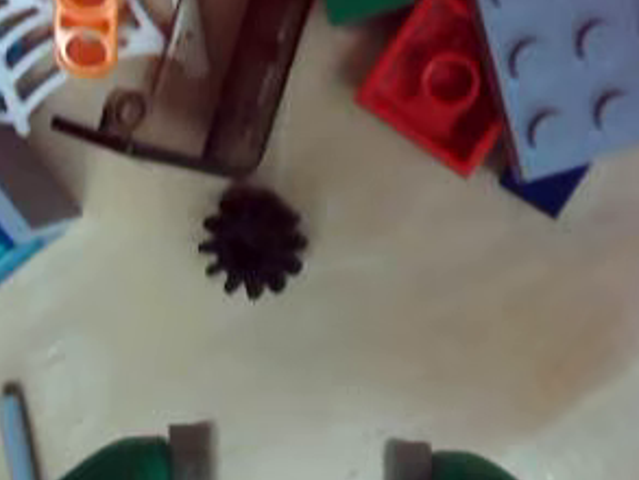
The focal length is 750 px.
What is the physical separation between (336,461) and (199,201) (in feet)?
0.224

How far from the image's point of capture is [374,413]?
173mm

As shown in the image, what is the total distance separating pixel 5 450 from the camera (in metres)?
0.180

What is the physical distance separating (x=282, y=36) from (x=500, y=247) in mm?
64

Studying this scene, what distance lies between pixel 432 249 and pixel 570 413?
0.154 ft

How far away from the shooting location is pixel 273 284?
16.2 centimetres

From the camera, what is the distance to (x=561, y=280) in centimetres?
16.7

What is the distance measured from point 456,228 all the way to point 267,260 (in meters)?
0.042

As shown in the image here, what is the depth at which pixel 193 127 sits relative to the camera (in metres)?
0.161

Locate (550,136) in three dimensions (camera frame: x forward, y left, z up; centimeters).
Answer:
(14.5, -4.2, 1.9)

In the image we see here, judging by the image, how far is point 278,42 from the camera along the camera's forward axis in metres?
0.155

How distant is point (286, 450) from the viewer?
17.6cm

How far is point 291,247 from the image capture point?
0.160 metres

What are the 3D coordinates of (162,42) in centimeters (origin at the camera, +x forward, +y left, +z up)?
(15.6, 3.2, 4.0)

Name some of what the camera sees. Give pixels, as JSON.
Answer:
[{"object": "red one-stud brick", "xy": [443, 79]}, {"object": "smoky transparent panel", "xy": [230, 33]}]
